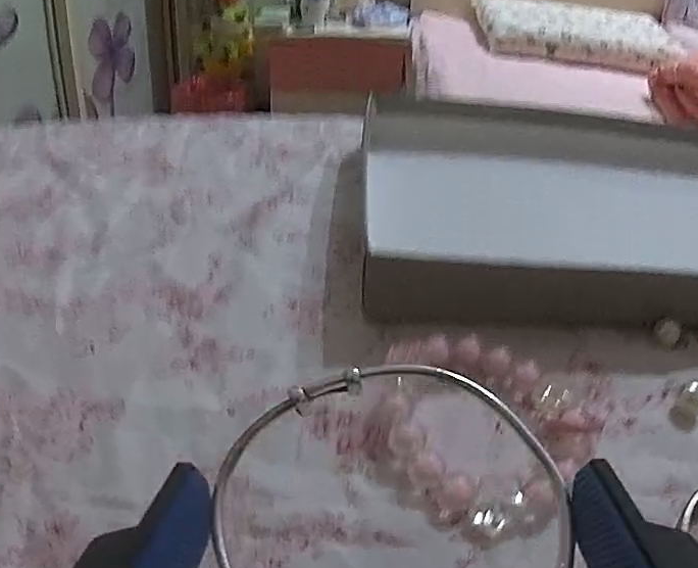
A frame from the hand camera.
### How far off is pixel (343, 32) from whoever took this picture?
~185.4cm

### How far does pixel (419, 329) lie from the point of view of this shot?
~27.1cm

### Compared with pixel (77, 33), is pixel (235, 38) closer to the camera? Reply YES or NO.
NO

